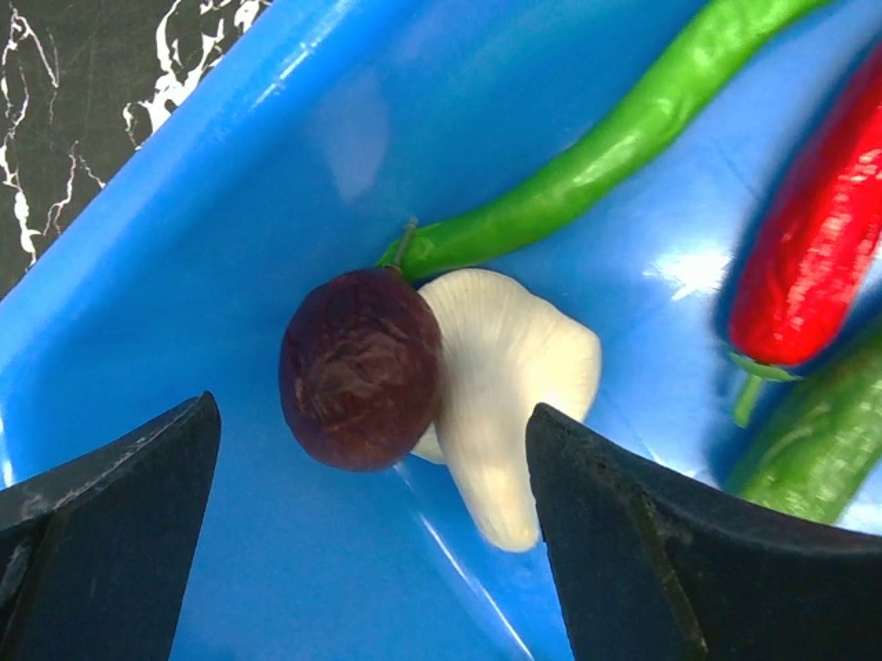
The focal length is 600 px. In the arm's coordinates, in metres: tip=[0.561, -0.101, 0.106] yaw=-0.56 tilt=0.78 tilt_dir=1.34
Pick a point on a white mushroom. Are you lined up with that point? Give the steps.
White mushroom: at (520, 351)
Spot straight below the gripper: (399, 388)
Error right in the picture ≈ 0.031 m
Error up in the picture ≈ 0.007 m
Picture right, in the arm's axes = (cos(yaw), sin(yaw)) = (cos(-0.56), sin(-0.56)) = (0.847, -0.531)
Picture up, in the arm's axes = (-sin(yaw), cos(yaw)) = (0.531, 0.847)
Move = error right × picture right + error up × picture up = 0.031 × (0.847, -0.531) + 0.007 × (0.531, 0.847) = (0.030, -0.011) m
Target = tip + move = (0.561, -0.101) + (0.030, -0.011) = (0.591, -0.112) m
Distance to move = √(0.030² + (-0.011)²) = 0.032 m
Lined up (within 0.02 m)? 0.032 ≥ 0.02, so no
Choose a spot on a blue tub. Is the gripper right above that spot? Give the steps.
Blue tub: at (382, 106)
Spot straight below the gripper: (399, 388)
Error right in the picture ≈ 0.007 m (measured in the arm's xy plane; from this camera angle, the point appears left of the landing spot)
Error up in the picture ≈ 0.070 m
Picture right, in the arm's axes = (cos(yaw), sin(yaw)) = (cos(-0.56), sin(-0.56)) = (0.847, -0.531)
Picture up, in the arm's axes = (-sin(yaw), cos(yaw)) = (0.531, 0.847)
Move = error right × picture right + error up × picture up = 0.007 × (0.847, -0.531) + 0.070 × (0.531, 0.847) = (0.043, 0.056) m
Target = tip + move = (0.561, -0.101) + (0.043, 0.056) = (0.604, -0.045) m
Distance to move = √(0.043² + 0.056²) = 0.071 m
Lined up (within 0.02 m)? 0.071 ≥ 0.02, so no
